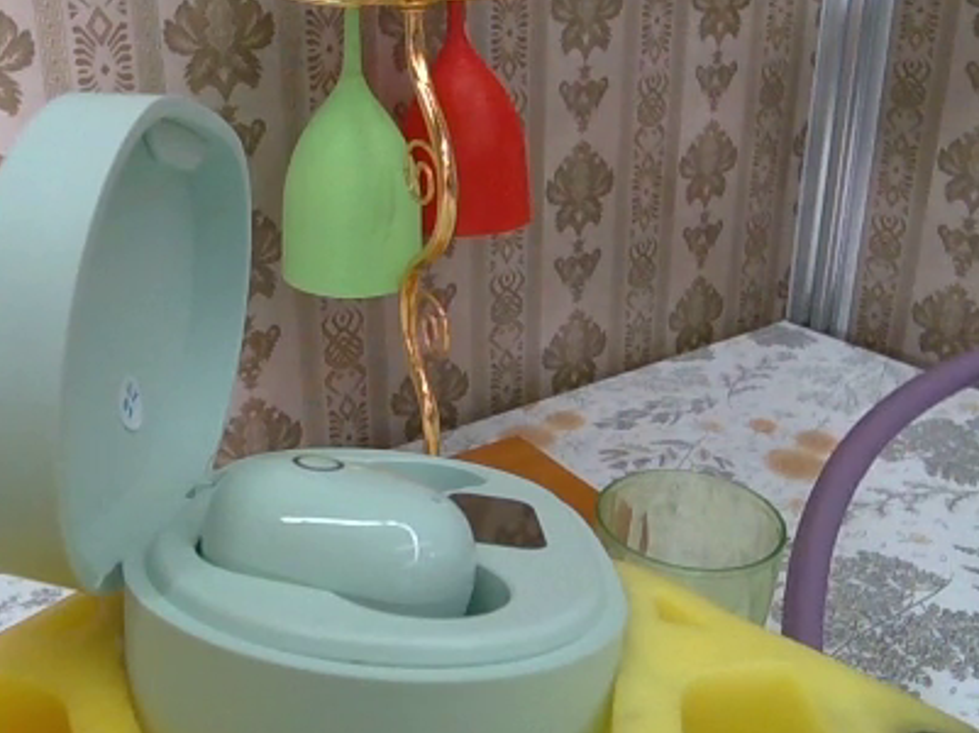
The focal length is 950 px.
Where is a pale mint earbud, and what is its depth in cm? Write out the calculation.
Location: (318, 521)
Endpoints: (212, 495), (475, 562)
Span in the image = sqrt((475 - 212)^2 + (562 - 495)^2) = 271 px
True span: about 2.3 cm
Distance from the camera = focal length * true span / span in the image = 950 * 2.3 / 271 = 8.1 cm
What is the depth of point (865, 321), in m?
0.874
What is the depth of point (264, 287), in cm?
61.9
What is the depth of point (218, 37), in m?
0.559
